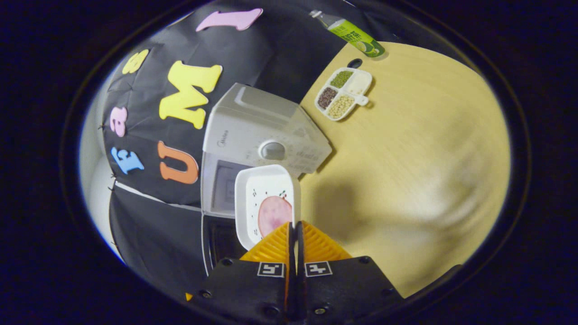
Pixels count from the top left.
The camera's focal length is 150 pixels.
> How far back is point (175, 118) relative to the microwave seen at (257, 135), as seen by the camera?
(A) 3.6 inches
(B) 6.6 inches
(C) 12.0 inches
C
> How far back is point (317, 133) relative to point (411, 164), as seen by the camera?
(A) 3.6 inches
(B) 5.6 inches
B
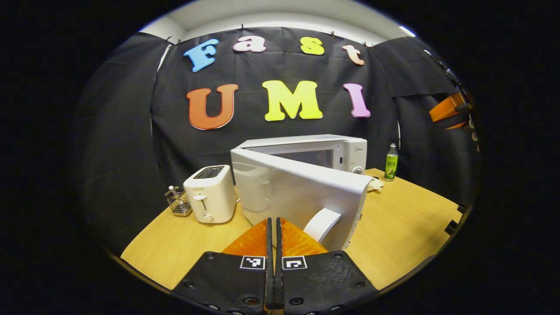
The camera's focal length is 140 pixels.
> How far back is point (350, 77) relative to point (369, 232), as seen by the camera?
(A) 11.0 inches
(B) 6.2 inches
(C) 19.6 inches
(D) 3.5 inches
C
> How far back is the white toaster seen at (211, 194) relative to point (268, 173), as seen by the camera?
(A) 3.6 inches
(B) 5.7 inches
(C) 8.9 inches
B
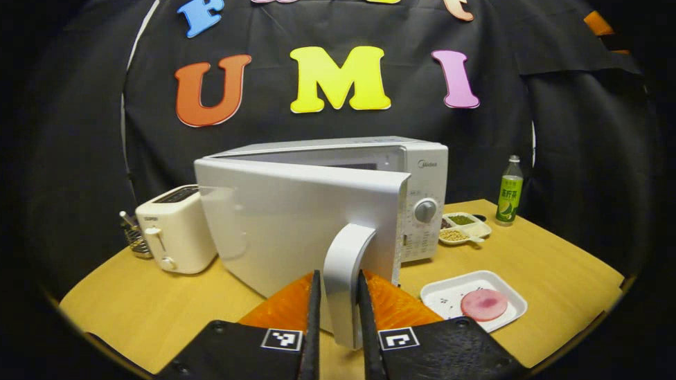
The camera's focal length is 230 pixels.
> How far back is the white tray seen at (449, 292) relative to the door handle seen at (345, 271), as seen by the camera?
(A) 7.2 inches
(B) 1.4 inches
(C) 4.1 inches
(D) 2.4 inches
A
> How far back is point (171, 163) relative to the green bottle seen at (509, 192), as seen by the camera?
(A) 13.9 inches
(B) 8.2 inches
B
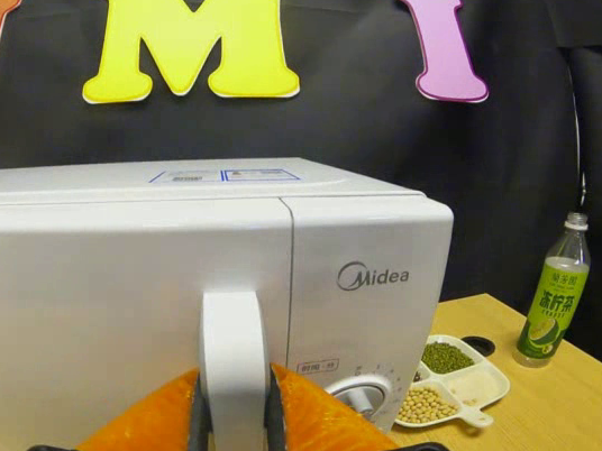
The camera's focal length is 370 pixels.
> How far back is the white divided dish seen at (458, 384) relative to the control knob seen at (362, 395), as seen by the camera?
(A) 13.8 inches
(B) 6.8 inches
B
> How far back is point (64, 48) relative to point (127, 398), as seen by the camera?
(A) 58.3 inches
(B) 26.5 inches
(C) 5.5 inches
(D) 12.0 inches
D
